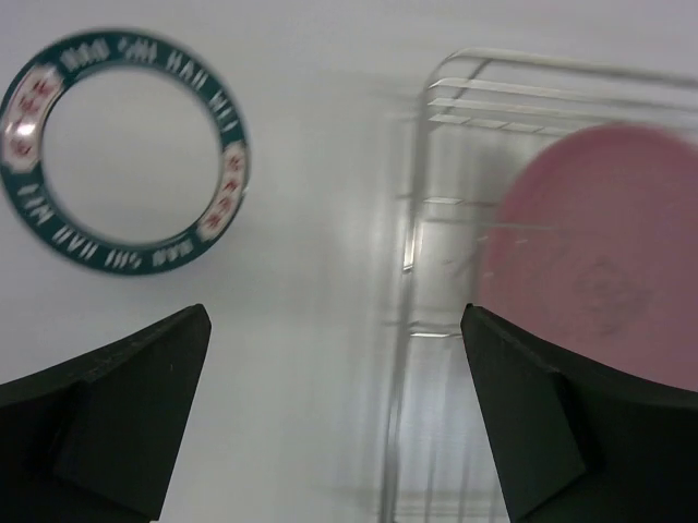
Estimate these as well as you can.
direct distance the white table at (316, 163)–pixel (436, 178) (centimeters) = 9.9
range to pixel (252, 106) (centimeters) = 33.2
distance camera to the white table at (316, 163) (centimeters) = 34.2
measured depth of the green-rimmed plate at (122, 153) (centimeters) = 32.4
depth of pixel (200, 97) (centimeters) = 32.5
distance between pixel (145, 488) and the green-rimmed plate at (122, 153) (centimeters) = 28.7
